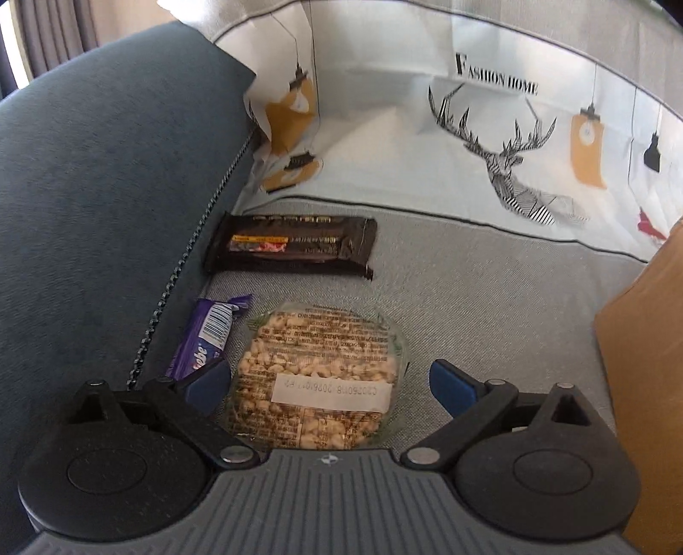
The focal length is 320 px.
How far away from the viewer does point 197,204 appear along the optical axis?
0.628 feet

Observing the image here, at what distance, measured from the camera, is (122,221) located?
0.392ft

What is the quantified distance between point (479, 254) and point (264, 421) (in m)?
0.191

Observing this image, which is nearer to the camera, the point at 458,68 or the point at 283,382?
the point at 283,382

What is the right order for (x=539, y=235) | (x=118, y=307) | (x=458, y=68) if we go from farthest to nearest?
(x=458, y=68)
(x=539, y=235)
(x=118, y=307)

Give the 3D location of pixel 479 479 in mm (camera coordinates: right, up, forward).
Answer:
(30, -40, 51)

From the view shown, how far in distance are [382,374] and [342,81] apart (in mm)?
313

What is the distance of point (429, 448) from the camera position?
2.47 inches

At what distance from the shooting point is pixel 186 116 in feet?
0.529

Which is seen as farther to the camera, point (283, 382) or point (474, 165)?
point (474, 165)

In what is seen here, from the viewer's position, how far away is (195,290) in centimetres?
19.6

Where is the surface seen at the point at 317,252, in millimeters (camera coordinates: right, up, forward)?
(-9, 21, 205)

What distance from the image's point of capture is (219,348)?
0.540 ft

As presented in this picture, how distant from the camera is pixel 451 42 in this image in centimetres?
25.9

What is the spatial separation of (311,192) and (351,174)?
0.042m

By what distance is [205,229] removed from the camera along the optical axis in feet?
0.674

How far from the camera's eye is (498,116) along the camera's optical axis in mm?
314

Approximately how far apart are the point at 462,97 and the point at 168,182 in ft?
1.076

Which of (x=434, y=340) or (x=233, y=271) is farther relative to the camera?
(x=233, y=271)

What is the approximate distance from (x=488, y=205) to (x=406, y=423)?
0.211 m

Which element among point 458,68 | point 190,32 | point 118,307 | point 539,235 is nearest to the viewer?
point 118,307

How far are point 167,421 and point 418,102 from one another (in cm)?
36.7

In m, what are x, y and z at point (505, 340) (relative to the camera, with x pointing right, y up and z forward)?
(0.112, -0.035, 0.181)
